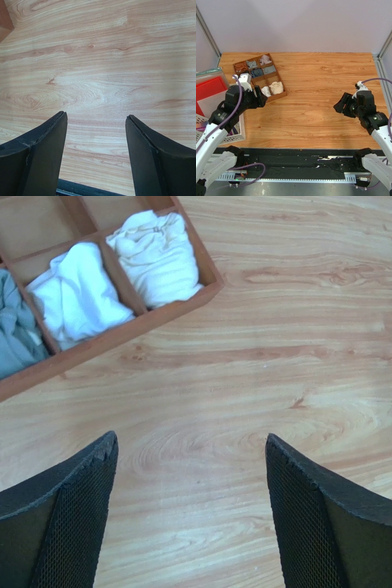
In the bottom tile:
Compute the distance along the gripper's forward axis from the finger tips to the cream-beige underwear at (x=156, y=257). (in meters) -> 0.222
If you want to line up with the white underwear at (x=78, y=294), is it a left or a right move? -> left
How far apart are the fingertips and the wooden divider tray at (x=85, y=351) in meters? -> 0.185
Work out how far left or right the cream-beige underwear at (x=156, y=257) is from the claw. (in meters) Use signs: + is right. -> -0.034
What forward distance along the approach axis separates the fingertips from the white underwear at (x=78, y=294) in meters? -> 0.187
